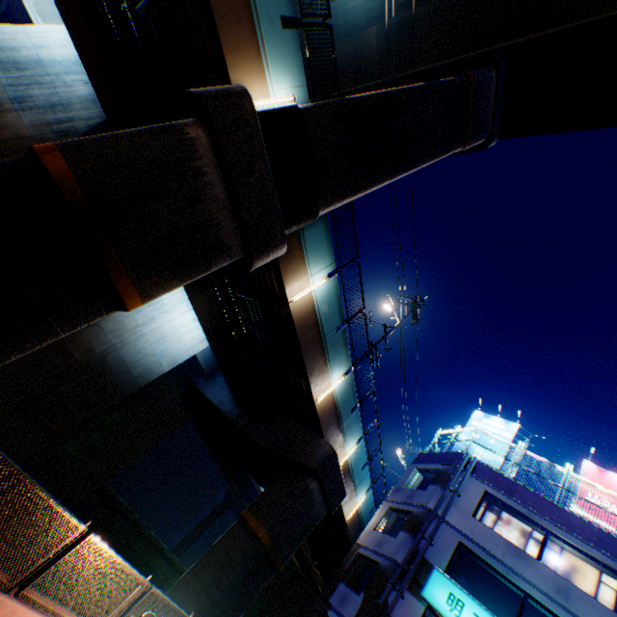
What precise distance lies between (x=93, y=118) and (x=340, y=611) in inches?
935

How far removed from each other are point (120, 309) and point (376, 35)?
2153 centimetres

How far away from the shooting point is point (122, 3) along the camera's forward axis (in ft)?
27.6

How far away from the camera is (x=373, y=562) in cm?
1523

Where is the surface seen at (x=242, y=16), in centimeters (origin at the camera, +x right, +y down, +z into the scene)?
(-158, -697, 737)

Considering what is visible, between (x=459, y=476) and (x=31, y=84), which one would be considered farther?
(x=459, y=476)

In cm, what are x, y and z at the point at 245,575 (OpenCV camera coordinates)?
(-243, 1027, 1189)

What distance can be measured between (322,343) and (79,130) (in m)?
13.1

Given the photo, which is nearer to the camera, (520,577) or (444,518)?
(520,577)

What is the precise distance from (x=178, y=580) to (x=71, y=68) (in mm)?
19770

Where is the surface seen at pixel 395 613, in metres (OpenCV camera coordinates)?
(3.61, 12.61, 12.75)

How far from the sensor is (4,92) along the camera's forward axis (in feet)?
35.6

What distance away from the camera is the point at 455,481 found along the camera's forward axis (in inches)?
653

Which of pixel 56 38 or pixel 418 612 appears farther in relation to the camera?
pixel 418 612

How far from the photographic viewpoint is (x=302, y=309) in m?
11.4

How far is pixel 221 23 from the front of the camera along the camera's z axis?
709 cm

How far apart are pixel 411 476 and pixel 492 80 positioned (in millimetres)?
22595

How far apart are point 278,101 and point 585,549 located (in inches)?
830

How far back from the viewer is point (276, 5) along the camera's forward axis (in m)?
7.82

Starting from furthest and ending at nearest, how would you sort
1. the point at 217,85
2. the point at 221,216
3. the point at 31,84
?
the point at 31,84 > the point at 217,85 > the point at 221,216

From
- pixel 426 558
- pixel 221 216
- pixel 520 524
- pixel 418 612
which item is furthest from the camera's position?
pixel 520 524

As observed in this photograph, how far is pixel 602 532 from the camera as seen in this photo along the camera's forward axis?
44.9ft

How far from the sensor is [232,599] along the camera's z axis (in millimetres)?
11727
